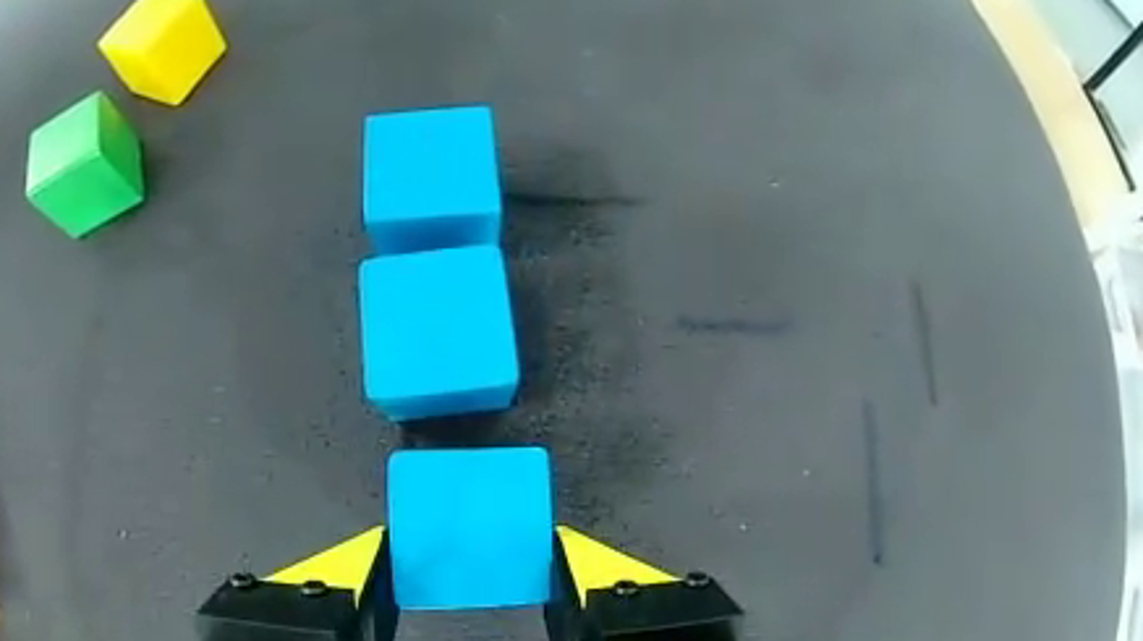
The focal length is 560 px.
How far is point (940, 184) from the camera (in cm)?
15.9
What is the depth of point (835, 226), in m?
0.150
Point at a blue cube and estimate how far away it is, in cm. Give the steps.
Position in the image: (466, 527)
Edges: (388, 531), (555, 526)
Apparent size = sqrt((555 - 388)**2 + (531 - 526)**2) = 167 px
Real size ~ 3.0 cm
Depth = focal length * real size / apparent size = 560 * 3.0 / 167 = 10.1 cm
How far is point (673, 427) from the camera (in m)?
0.131
